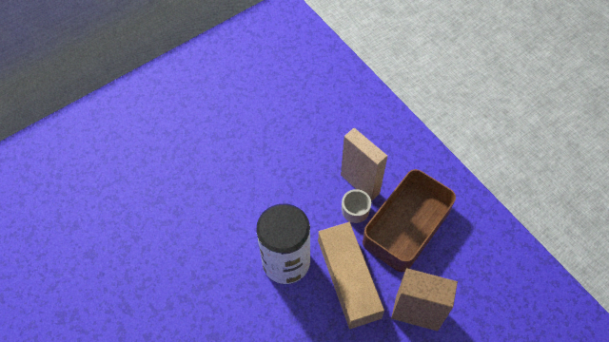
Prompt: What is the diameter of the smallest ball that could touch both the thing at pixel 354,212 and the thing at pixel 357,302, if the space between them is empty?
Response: 0.015m

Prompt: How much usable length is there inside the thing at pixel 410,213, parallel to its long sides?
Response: 0.127m

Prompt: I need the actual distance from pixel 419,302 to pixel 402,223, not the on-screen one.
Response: 0.169m

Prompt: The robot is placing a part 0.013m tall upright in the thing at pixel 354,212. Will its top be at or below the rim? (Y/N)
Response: Y

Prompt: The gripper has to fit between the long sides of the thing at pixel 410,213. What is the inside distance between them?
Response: 0.073m

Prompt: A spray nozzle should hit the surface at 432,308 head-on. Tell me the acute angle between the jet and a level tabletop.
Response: 0°

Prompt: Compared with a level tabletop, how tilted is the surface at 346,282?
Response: 0°

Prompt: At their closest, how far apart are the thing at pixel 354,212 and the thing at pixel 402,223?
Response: 0.013m

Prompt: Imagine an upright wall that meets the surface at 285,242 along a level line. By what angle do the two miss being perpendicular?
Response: 1°

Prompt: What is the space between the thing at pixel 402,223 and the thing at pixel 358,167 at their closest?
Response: 0.021m

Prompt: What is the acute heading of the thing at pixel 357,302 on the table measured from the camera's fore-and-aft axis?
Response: 17°

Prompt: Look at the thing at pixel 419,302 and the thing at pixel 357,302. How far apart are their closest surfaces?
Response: 0.013m

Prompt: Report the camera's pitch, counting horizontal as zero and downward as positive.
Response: 61°

